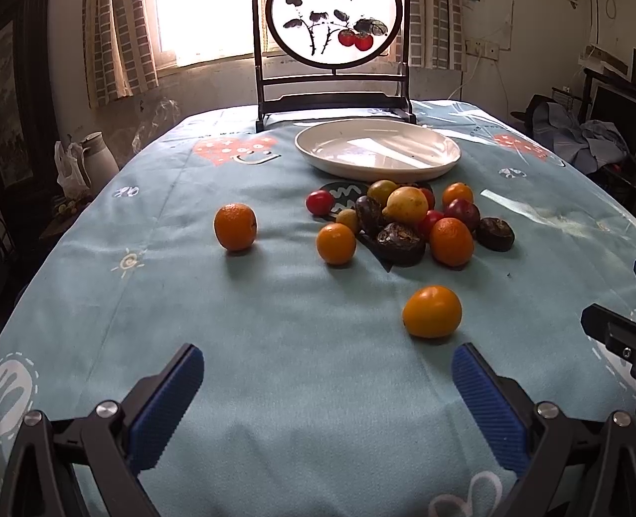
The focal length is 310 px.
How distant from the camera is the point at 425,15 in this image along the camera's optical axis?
0.83 m

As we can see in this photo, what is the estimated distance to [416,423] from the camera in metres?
0.15

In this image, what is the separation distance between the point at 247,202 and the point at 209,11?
3.852 feet

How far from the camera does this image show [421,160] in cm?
43.5

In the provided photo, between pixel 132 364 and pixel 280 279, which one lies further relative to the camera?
pixel 280 279

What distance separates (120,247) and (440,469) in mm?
366

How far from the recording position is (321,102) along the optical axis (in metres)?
0.65

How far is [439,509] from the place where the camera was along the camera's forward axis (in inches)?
4.15

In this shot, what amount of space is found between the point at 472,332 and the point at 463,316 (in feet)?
0.05

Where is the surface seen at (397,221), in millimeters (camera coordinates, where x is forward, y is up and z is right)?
(279, 35, 74)

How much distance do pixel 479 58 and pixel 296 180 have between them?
131.8cm

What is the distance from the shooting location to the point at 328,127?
0.52 meters

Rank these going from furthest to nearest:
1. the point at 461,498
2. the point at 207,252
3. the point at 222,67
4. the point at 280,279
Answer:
the point at 222,67
the point at 207,252
the point at 280,279
the point at 461,498

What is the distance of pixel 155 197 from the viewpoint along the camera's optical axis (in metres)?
0.38

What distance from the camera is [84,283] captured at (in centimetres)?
25.6

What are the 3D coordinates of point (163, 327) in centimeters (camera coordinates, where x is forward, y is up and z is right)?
(21.9, -5.5, -12.4)

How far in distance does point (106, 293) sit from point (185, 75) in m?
1.20

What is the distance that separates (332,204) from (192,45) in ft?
3.88

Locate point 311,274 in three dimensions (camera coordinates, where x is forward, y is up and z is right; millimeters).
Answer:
(262, -14, -6)

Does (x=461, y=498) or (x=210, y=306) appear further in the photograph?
(x=210, y=306)

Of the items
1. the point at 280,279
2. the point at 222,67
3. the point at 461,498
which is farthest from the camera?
the point at 222,67

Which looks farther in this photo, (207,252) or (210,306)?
(207,252)

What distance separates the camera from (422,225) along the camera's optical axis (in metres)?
0.28
